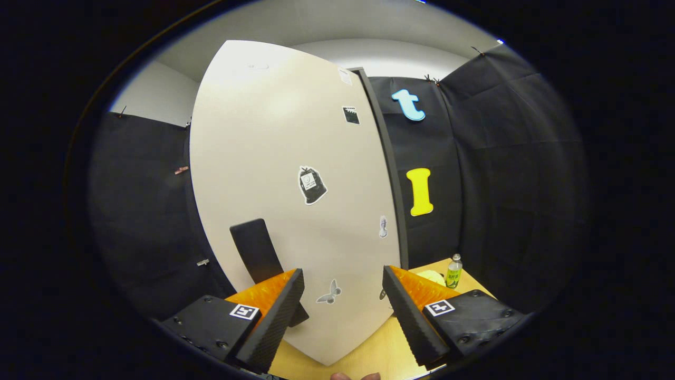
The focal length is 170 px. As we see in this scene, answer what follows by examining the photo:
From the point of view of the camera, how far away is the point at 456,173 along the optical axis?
925mm

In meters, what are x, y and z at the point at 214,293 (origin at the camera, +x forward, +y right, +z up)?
(0.614, -0.715, -0.623)

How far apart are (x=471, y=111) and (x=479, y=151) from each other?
284mm

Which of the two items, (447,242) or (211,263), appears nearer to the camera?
(211,263)

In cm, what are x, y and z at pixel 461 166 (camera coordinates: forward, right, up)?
(90.9, 77.0, 22.5)

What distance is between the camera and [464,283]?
531 mm

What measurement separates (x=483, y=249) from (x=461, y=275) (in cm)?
39.0

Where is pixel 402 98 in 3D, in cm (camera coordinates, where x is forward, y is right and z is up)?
(86.1, 37.4, 69.4)

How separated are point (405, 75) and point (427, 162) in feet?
2.45

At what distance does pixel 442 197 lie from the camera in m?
0.95

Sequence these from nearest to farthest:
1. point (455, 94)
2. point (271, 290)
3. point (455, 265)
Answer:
point (271, 290) → point (455, 265) → point (455, 94)

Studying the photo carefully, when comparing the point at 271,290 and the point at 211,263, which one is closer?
the point at 271,290

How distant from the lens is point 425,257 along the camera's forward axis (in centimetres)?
100.4

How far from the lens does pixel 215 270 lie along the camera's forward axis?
74.2cm

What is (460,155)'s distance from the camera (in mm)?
899

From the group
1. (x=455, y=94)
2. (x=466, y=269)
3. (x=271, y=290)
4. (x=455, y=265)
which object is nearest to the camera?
(x=271, y=290)

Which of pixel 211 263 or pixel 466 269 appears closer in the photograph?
pixel 211 263

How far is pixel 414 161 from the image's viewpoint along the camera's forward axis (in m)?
0.92

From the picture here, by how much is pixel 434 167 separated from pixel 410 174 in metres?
0.18

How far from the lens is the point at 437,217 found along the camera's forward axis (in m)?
0.96

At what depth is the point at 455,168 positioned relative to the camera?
0.92 m

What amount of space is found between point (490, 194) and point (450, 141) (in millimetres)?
456

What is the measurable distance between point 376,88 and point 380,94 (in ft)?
0.17
